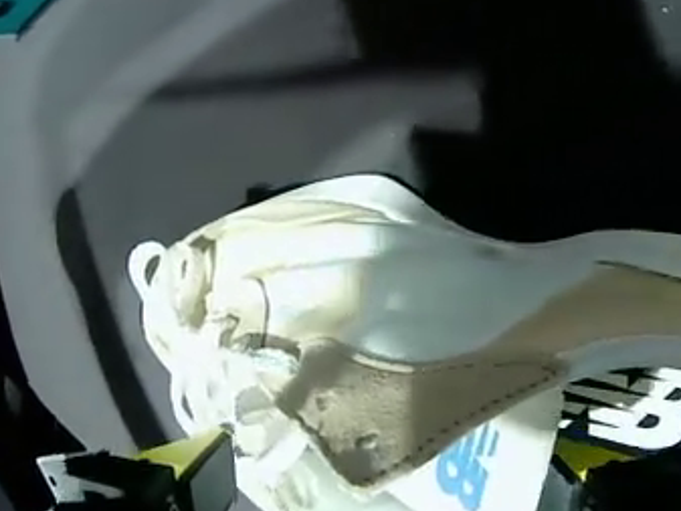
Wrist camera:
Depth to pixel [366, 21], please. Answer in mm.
~163 millimeters
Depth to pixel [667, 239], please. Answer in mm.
~117 millimeters
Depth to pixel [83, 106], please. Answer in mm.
~302 millimeters
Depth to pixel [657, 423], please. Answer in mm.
~98 millimeters
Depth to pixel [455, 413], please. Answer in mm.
~70 millimeters
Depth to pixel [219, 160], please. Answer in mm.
~225 millimeters
